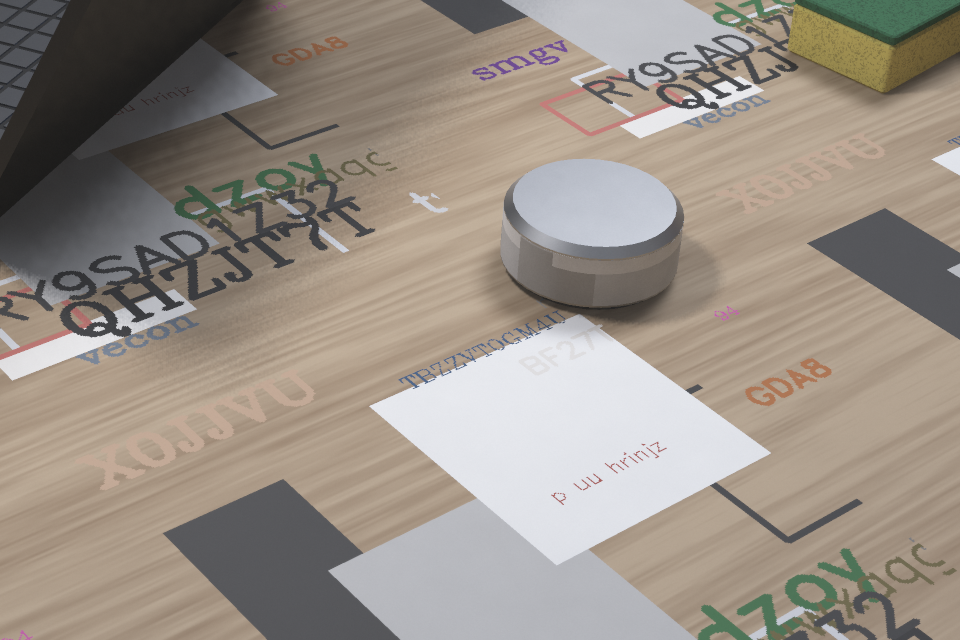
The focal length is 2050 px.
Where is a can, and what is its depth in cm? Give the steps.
Position in the image: (591, 233)
Edge pixels: (502, 226), (680, 241)
Size in the image = sqrt((680 - 502)^2 + (241 - 226)^2) = 179 px
True size ≈ 8.3 cm
Distance = focal length * true size / size in the image = 2050 * 8.3 / 179 = 95.1 cm
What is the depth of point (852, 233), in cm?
101.6
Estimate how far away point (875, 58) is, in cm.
112.6
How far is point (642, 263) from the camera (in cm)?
93.7
